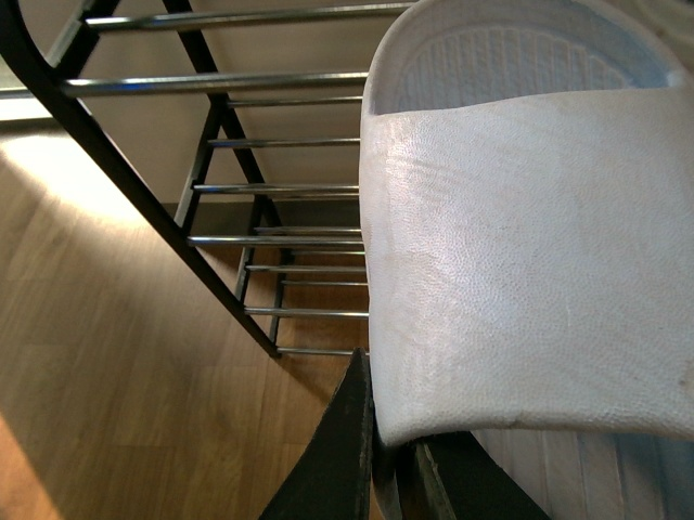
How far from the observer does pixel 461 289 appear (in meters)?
0.072

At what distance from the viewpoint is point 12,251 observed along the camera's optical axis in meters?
0.880

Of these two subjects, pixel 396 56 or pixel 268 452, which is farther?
pixel 268 452

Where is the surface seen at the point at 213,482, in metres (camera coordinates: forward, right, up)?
(0.628, -0.197, -0.319)

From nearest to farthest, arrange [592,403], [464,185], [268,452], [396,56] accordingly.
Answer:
[592,403] < [464,185] < [396,56] < [268,452]

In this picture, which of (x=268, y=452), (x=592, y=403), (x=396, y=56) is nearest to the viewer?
(x=592, y=403)

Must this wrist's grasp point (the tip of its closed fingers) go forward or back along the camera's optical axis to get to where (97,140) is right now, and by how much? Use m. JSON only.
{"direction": "forward", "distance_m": 0.206}

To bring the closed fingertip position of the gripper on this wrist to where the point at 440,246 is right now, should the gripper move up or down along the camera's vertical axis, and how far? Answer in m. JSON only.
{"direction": "up", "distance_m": 0.026}

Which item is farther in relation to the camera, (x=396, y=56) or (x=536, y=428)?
(x=396, y=56)

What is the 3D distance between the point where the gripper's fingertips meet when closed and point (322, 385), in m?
0.597

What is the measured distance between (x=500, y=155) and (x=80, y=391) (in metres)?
0.824

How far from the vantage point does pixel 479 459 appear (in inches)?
2.42

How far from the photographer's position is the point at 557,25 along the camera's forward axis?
13.1cm

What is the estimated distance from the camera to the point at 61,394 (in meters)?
0.719

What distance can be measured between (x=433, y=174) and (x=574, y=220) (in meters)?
0.027

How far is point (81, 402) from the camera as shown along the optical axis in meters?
0.709

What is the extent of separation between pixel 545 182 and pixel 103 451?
2.576ft

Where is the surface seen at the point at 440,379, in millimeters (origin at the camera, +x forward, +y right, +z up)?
(67, 14, -18)

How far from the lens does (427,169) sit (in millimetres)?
87

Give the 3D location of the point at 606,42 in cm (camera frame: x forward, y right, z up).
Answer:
(12.9, 7.8, 6.7)

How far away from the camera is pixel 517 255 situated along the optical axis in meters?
0.073

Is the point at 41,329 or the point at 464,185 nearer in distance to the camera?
the point at 464,185

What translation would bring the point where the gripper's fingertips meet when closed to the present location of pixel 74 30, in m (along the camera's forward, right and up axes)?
(0.181, -0.187, 0.177)

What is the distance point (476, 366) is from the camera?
66mm

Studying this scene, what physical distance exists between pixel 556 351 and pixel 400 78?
95mm

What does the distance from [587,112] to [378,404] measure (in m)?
0.074

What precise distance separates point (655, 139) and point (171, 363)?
750mm
